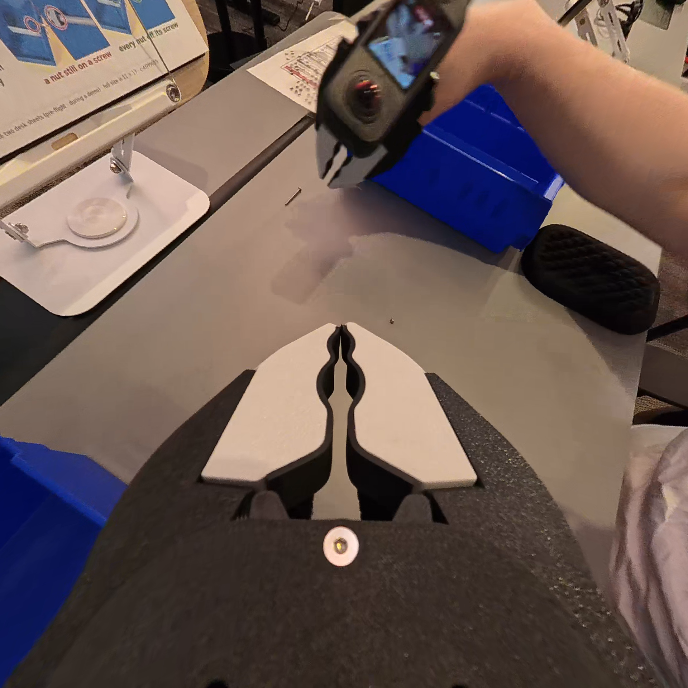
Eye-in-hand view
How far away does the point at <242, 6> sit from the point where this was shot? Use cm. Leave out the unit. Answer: 183.7
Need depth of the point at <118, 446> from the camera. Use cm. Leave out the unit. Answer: 27.1
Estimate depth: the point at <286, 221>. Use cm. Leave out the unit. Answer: 39.1
